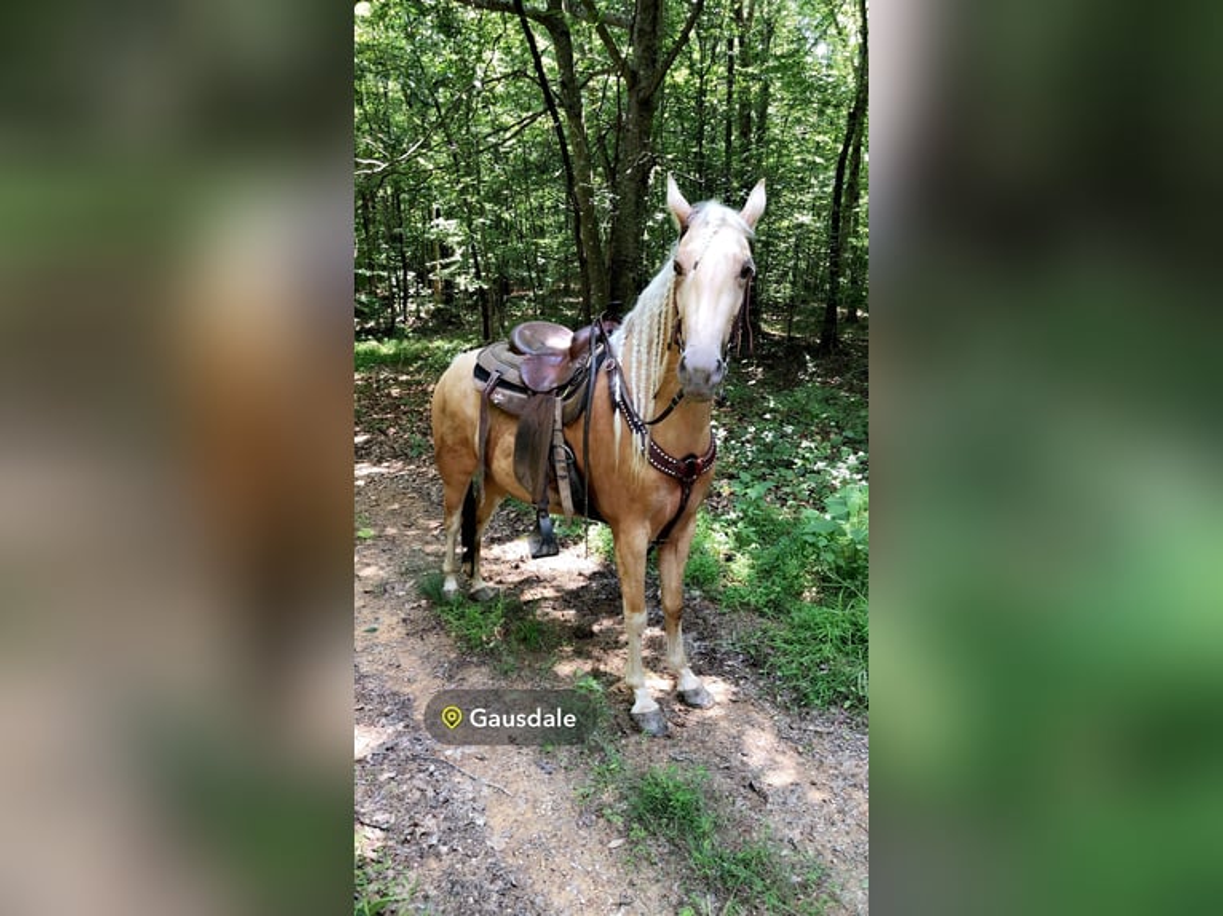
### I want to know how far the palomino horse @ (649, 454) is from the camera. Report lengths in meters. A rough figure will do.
Approx. 2.42 m.

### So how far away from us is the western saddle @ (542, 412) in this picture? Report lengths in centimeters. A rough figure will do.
Approx. 272 cm.

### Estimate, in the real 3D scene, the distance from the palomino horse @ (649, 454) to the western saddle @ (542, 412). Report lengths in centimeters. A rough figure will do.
Approx. 54 cm.

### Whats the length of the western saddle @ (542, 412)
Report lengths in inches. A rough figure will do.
Approx. 37 in.

